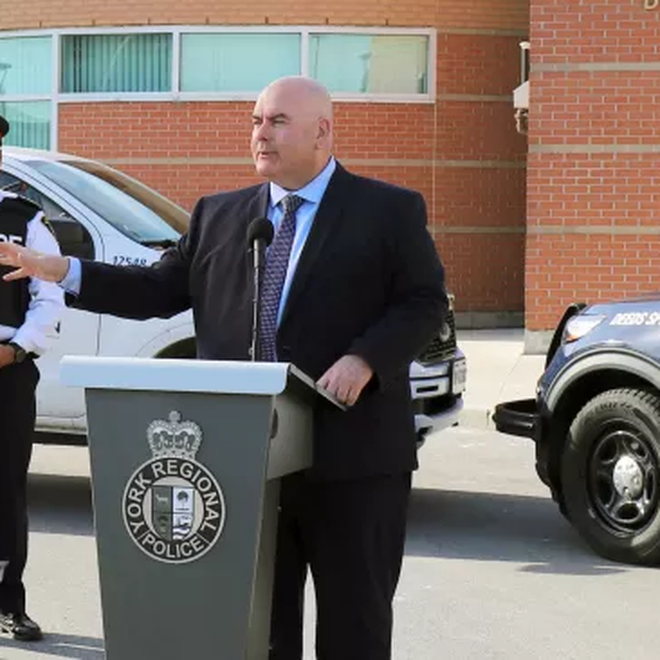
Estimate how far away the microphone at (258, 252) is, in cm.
386.1
